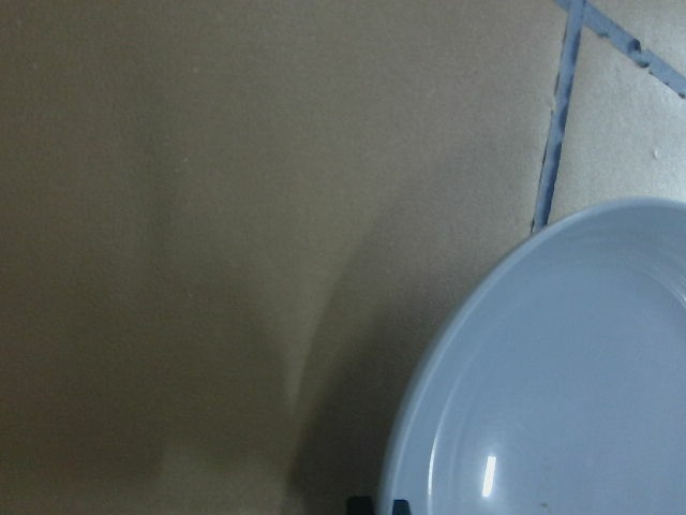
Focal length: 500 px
Question: camera to the point at (525, 137) distance pls
Answer: 19.6 cm

Question: Does the point at (76, 407) fall at a range of less than 30 cm from the camera? Write 1 for yes and 0 for no.
Answer: 1

Question: What distance is the point at (502, 446) from the camera at?
Answer: 18.5 cm

Question: Distance from camera: which is greater, the point at (174, 255) or the point at (336, 149)?
Answer: the point at (336, 149)

Question: Now find how far the point at (525, 137) is from the point at (174, 255).
Answer: 14.1 cm

Question: For this image, determine the depth of the point at (288, 164).
Answer: 14.4 cm

Question: Range to the point at (292, 449)?
Answer: 15.2 cm

